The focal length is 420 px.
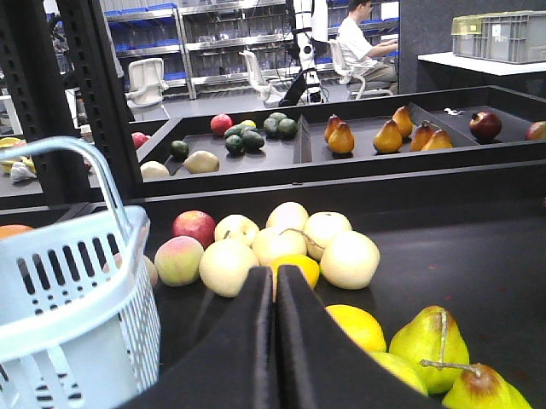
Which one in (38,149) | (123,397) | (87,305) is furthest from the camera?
(38,149)

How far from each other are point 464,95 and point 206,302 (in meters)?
1.32

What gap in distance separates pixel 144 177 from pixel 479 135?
889 mm

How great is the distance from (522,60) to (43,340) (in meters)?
2.26

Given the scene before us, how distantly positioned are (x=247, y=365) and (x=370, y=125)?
1.47 m

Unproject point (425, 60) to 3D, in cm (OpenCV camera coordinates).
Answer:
(101.7, -87.0, 279.7)

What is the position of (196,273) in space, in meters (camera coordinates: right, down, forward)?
(-0.116, 0.126, 0.660)

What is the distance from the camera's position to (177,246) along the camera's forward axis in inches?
25.75

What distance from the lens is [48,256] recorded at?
0.53 meters

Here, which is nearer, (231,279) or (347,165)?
(231,279)

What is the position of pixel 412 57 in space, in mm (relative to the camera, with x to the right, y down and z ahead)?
(979, -936, 2933)

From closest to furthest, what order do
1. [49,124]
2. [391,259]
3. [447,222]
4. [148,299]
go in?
[148,299] < [391,259] < [447,222] < [49,124]

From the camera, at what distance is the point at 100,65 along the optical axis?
791mm

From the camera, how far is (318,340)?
3.13 inches

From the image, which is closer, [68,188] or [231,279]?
[231,279]

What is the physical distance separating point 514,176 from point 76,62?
2.750ft

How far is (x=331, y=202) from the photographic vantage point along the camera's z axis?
0.83 m

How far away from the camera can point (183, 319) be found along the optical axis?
588 millimetres

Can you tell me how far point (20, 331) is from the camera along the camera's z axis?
10.45 inches

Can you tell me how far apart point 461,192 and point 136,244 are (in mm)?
648

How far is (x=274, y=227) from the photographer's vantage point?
2.226ft

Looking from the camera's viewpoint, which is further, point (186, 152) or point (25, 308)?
point (186, 152)

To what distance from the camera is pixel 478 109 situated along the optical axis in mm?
1510
